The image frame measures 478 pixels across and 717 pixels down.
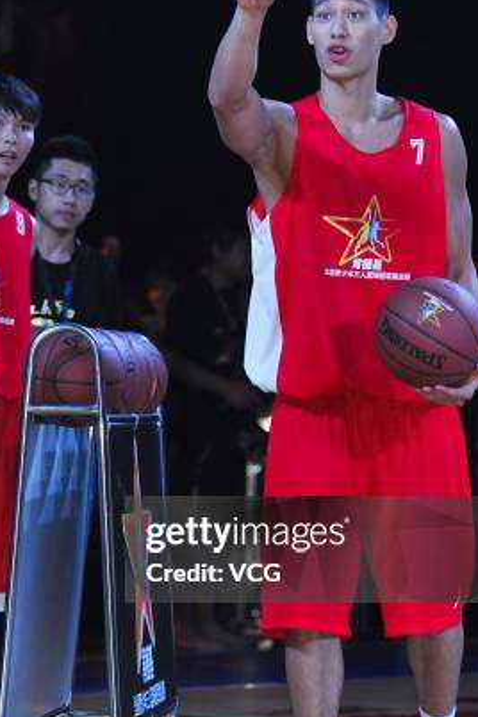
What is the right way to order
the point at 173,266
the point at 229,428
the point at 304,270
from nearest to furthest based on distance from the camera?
the point at 304,270 → the point at 229,428 → the point at 173,266

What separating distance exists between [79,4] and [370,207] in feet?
56.2

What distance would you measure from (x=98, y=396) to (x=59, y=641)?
3.82 ft

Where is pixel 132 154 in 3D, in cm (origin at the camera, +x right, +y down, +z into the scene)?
(-90, -173, 2638)

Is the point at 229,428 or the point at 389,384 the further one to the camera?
the point at 229,428

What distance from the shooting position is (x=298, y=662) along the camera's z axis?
7.76m

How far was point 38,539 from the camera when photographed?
907cm

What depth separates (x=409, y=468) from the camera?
7.88 m

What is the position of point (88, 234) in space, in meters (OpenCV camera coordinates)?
(-1.24, -1.02, 25.60)

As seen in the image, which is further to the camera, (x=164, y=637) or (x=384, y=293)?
(x=164, y=637)

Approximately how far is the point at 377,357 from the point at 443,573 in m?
0.59

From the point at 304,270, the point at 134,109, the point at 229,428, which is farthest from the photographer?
the point at 134,109

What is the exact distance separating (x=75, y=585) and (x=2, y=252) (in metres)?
1.11

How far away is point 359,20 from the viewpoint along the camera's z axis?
308 inches

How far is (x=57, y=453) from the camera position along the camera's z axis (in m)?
9.34

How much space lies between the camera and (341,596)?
7.77 m

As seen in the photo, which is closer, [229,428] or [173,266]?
[229,428]

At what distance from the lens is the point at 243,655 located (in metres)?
14.6

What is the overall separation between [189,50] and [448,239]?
18.9 meters

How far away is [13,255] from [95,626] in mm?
7606

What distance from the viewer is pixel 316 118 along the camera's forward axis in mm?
7907

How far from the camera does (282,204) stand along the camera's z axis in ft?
25.7

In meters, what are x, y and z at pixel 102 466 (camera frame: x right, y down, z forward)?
(-0.38, 0.30, 8.60)
